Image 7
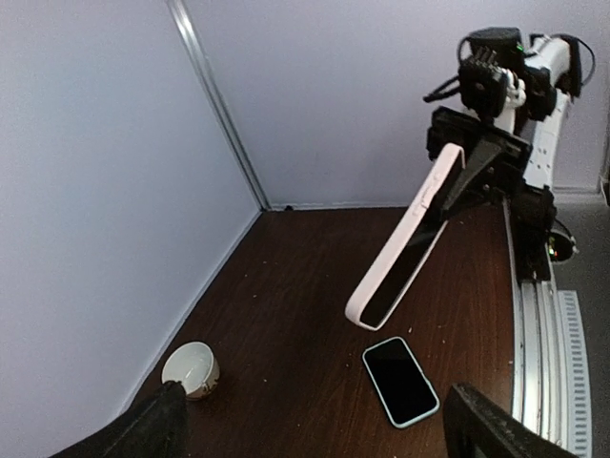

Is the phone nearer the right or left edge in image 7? right
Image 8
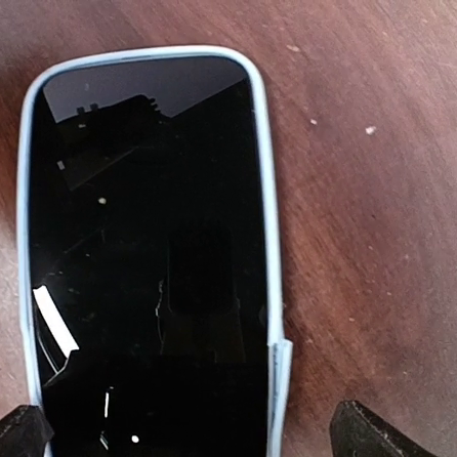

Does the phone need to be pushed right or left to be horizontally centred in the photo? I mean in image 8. right
